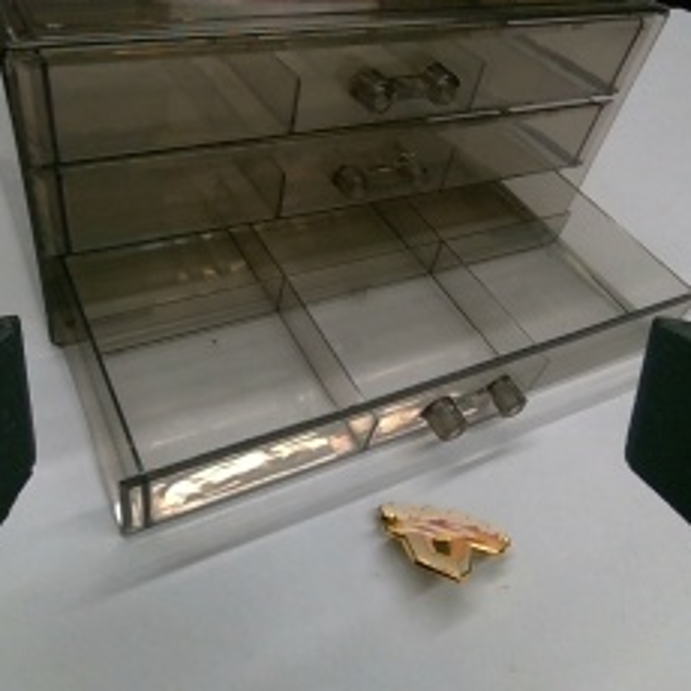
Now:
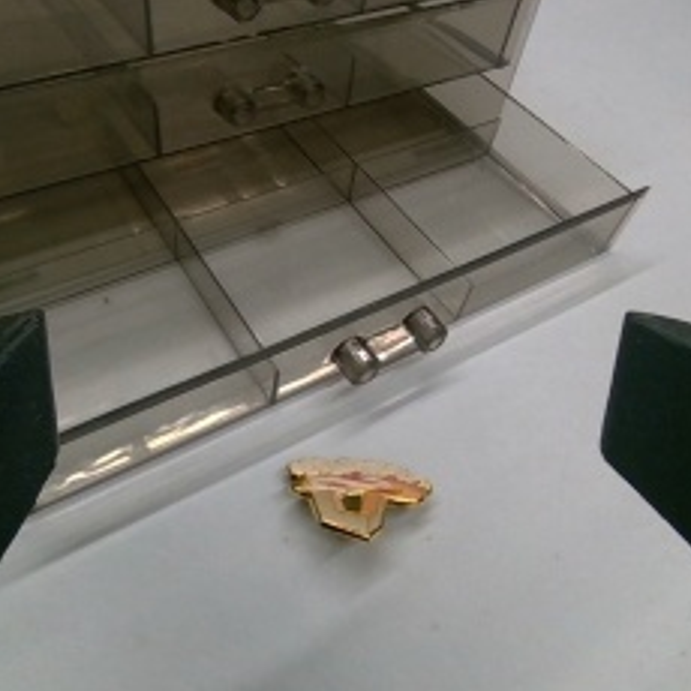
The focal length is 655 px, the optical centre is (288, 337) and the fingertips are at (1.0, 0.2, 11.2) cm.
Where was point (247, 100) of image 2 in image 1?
[363, 178]
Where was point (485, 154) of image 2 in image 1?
[553, 242]
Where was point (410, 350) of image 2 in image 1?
[491, 414]
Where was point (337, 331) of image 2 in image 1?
[431, 391]
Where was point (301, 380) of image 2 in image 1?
[394, 431]
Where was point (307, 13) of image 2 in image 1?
[427, 110]
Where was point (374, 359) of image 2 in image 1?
[462, 419]
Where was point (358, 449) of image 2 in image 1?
[442, 500]
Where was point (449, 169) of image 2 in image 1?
[519, 253]
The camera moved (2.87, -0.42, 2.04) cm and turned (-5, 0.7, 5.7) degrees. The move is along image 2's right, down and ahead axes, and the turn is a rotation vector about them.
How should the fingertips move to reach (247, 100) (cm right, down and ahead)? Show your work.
In image 1: (363, 178)
Lens distortion: small
Corrected for the turn = (363, 178) rotated by (5, -0.7, -5.7) degrees = (337, 110)
Parallax in x = 337 - 247 = 90 px
Pixels from centre = 337 - 288 = 49 px
Depth = (focal length * move right - pixels from centre * move ahead) / parallax = (655 * 2.87 - 49 * 2.04) / 90 = (1879.85 - 99.96) / 90 = 1779.89 / 90 = 19.8 cm
Right of the camera = (x - centre x) * depth / focal length = (247 - 288) * 19.8 / 655 = -1.2 cm
Down from the camera = (y - centre y) * depth / focal length = (100 - 337) * 19.8 / 655 = -7.2 cm
From the fingertips = (right, down, depth) - fingertips = (-1.2, -7.2, 19.8) - (1.0, 0.2, 11.2) = (-2.2, -7.4, 8.6) cm
Between the fingers? no
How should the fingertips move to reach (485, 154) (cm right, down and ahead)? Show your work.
In image 1: (553, 242)
Lens distortion: small
Corrected for the turn = (553, 242) rotated by (5, -0.7, -5.7) degrees = (535, 157)
Parallax in x = 535 - 485 = 50 px
Pixels from centre = 535 - 288 = 247 px
Depth = (focal length * move right - pixels from centre * move ahead) / parallax = (655 * 2.87 - 247 * 2.04) / 50 = (1879.85 - 503.88) / 50 = 1375.97 / 50 = 27.5 cm
Right of the camera = (x - centre x) * depth / focal length = (485 - 288) * 27.5 / 655 = 8.3 cm
Down from the camera = (y - centre y) * depth / focal length = (154 - 337) * 27.5 / 655 = -7.7 cm
From the fingertips = (right, down, depth) - fingertips = (8.3, -7.7, 27.5) - (1.0, 0.2, 11.2) = (7.3, -7.9, 16.3) cm
Between the fingers? no
